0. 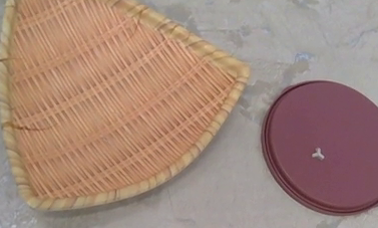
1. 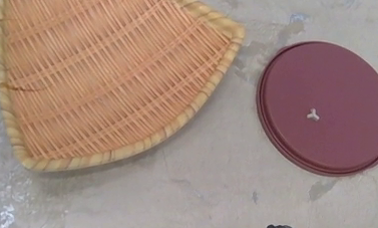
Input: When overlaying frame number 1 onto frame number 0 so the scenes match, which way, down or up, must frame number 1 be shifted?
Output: down
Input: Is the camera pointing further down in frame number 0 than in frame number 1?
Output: no
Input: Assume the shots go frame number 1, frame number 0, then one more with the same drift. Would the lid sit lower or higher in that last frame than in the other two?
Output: lower
